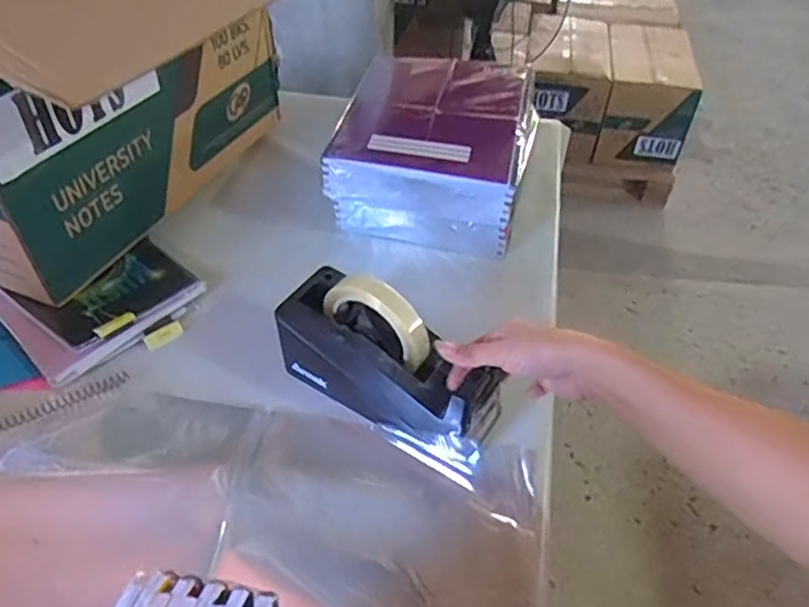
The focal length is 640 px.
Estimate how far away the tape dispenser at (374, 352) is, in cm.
56.2
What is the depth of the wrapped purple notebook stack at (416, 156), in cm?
79.5
